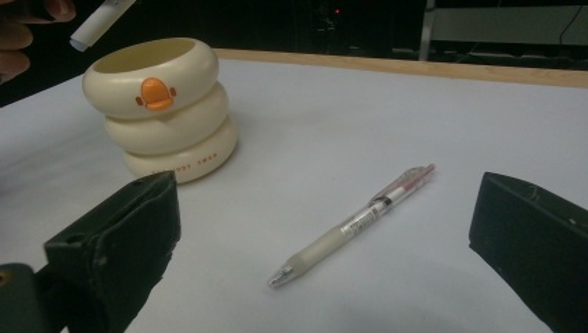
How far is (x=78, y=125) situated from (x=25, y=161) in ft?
0.241

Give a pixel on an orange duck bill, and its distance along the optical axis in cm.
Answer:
(154,92), 20.0 cm

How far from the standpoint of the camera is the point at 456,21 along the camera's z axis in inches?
56.70

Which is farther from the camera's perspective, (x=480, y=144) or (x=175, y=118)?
(x=480, y=144)

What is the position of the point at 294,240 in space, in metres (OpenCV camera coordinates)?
(0.001, 0.049, 0.200)

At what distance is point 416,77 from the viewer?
368 millimetres

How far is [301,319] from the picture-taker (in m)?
0.160

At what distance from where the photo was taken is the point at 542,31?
1.313 m

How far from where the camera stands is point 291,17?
1.561 meters

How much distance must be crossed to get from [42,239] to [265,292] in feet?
0.608

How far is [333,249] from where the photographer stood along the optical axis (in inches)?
7.29

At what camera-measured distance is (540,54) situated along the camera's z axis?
163.6 centimetres

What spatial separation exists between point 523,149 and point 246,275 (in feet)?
0.775

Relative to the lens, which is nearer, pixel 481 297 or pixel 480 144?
pixel 481 297

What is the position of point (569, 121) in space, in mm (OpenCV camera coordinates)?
(240, -39, 261)

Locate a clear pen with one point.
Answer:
[357, 224]

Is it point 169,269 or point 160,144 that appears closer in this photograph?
point 169,269

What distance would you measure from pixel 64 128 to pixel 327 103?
33.2cm

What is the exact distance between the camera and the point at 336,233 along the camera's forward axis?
0.619 feet
